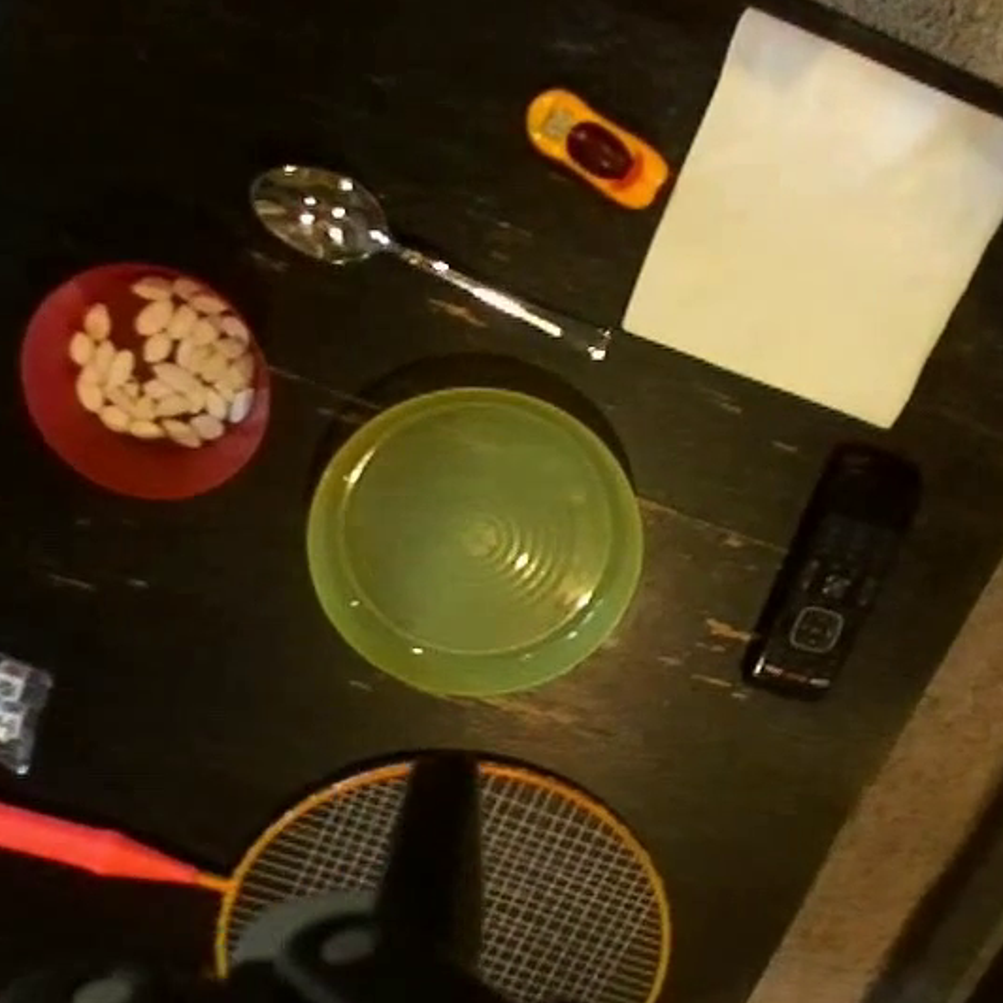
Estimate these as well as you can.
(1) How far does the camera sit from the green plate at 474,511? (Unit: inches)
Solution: 30.6 in
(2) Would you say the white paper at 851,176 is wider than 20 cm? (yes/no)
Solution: No
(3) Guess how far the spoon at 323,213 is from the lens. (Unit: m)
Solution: 0.699 m
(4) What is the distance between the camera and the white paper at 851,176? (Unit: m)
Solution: 0.707 m
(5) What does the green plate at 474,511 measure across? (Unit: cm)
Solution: 18.8 cm
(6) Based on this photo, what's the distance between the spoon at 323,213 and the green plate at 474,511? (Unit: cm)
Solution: 17.8 cm
